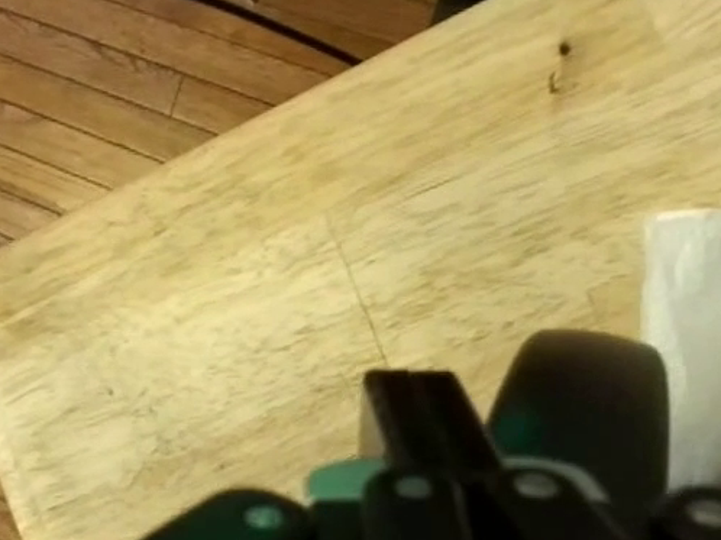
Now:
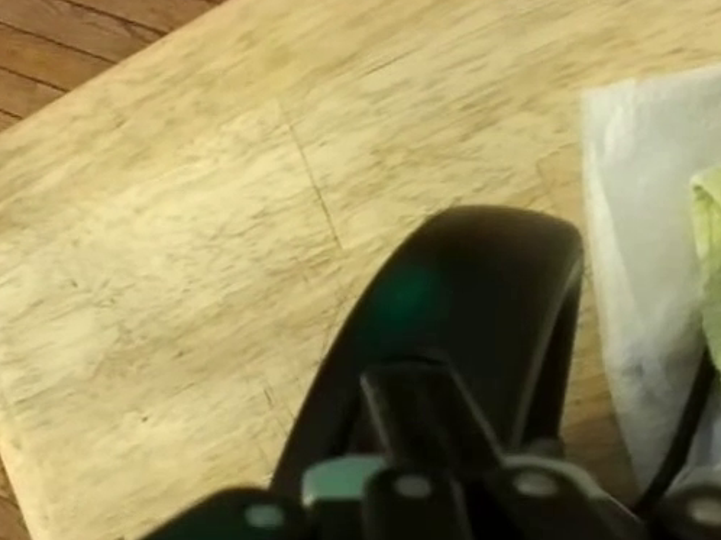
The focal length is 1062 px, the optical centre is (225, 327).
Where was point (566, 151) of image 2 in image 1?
[618, 281]
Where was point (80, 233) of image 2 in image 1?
[117, 340]
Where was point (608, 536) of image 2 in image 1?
on the gripper
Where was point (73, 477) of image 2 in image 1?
out of view
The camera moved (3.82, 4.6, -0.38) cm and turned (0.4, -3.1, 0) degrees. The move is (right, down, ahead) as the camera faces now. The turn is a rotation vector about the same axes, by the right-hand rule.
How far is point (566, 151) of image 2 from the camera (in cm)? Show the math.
Same point in image 1: (618, 281)
Lens distortion: small
Corrected for the turn = (618, 281) rotated by (-0.4, 3.1, 0) degrees = (685, 288)
Disparity in y = 288 − 151 = 137 px
Pixels from centre = 288 − 327 = -39 px
Depth = (focal length × move down − pixels from centre × move ahead) ÷ disparity = (1062 × 4.6 − (-39) × (-0.38)) ÷ 137 = (4885.2 − 14.82) ÷ 137 = 4870.38 ÷ 137 = 35.6 cm
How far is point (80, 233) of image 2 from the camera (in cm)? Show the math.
Same point in image 1: (117, 340)
Lens distortion: small
Corrected for the turn = (117, 340) rotated by (-0.4, 3.1, 0) degrees = (175, 347)
Disparity in y = 347 − 233 = 114 px
Pixels from centre = 347 − 327 = 20 px
Depth = (focal length × move down − pixels from centre × move ahead) ÷ disparity = (1062 × 4.6 − 20 × (-0.38)) ÷ 114 = (4885.2 − (-7.6)) ÷ 114 = 4892.8 ÷ 114 = 42.9 cm
